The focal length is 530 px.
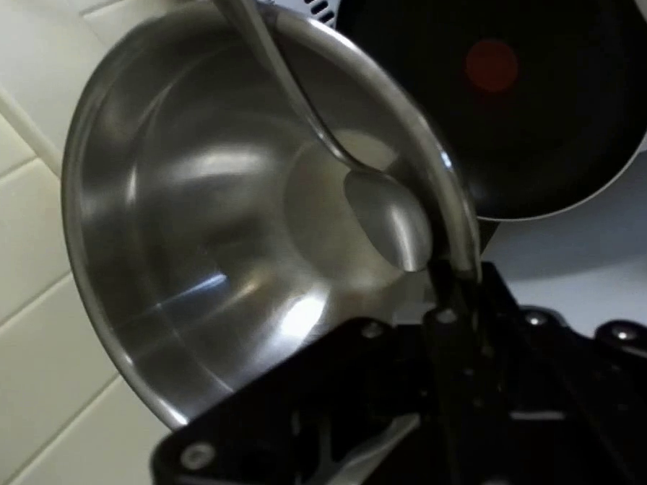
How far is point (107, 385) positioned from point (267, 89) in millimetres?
309

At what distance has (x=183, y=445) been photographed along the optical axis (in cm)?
8.8

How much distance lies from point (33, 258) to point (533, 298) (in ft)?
1.475

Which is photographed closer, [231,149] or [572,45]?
[231,149]

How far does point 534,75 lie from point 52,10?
1.280 feet

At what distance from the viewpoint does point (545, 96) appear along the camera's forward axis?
42.3cm

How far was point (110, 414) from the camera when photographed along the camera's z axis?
1.389 feet

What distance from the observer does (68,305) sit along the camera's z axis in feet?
1.363

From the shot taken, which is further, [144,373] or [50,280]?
[50,280]

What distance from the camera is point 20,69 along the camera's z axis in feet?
1.358

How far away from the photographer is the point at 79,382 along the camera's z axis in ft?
1.353

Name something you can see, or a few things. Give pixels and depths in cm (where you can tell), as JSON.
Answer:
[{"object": "smaller bowl", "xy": [206, 214], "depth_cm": 25.4}, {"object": "metal spoon", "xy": [390, 219]}]

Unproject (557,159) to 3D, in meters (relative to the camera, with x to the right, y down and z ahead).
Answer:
(0.199, -0.070, 0.435)

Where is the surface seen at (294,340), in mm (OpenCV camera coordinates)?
(-14, 46, 252)

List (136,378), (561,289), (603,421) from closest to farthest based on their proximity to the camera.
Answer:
(603,421)
(136,378)
(561,289)

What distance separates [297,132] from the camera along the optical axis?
22.6cm

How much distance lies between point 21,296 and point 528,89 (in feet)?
1.384

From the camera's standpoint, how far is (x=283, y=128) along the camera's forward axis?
0.228 meters
